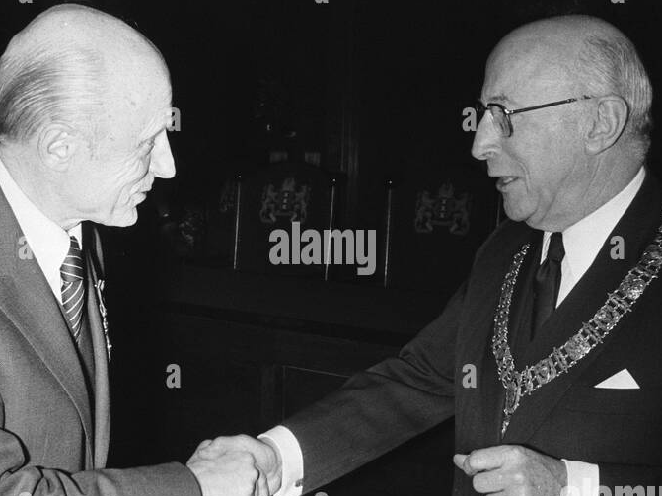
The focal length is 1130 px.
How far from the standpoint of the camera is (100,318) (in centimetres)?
162

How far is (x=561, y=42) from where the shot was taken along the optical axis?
1.63 metres

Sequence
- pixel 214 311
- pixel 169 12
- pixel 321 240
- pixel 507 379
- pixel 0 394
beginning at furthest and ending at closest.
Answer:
pixel 169 12, pixel 321 240, pixel 214 311, pixel 507 379, pixel 0 394

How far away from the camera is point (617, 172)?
168 cm

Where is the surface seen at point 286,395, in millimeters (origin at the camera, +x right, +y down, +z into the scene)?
(-118, 395, 3013)

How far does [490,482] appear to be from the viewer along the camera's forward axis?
1.48 metres

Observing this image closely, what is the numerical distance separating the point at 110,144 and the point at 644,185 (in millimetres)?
785

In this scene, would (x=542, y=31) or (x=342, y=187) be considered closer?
(x=542, y=31)

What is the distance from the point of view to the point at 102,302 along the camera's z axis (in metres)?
1.64

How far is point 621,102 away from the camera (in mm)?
1633

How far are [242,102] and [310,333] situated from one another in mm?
3515

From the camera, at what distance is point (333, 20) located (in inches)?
234

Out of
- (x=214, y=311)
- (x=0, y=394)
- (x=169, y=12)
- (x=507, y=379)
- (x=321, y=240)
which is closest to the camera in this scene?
(x=0, y=394)

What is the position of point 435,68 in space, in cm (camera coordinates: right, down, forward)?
(54, -92, 590)

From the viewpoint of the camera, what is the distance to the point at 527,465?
4.83ft

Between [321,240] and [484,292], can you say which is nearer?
[484,292]

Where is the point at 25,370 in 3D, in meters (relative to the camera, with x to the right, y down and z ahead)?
(-0.38, 0.15, 1.41)

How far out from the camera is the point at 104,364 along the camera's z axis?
1.60m

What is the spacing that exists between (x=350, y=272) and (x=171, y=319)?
2497 millimetres

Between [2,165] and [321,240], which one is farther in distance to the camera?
[321,240]

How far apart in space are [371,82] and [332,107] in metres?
0.24

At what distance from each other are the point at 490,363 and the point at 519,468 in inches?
10.4

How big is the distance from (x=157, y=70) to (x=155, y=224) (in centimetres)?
360
